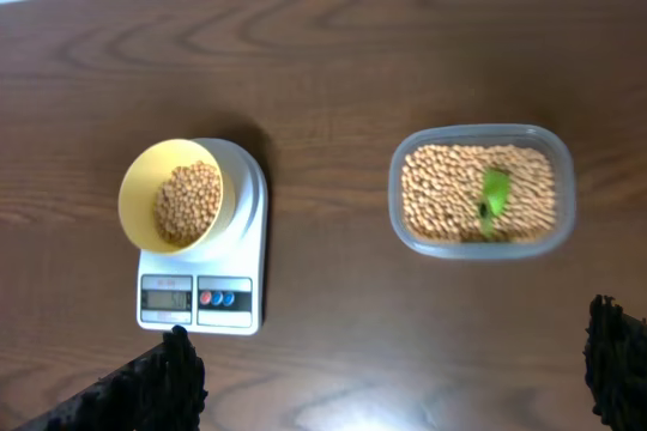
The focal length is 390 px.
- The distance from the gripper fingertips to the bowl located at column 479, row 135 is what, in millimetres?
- Close to 302 millimetres.
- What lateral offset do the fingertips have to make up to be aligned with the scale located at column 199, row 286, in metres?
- Probably 0.204 metres left.
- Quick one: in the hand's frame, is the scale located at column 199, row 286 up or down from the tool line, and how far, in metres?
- It's 0.186 metres down.
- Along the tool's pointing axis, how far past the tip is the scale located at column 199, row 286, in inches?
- 11.4 inches in the pointing direction.
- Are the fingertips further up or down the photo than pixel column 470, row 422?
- In the photo, the fingertips appear further up.
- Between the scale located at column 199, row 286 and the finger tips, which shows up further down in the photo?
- The finger tips are further down in the photo.
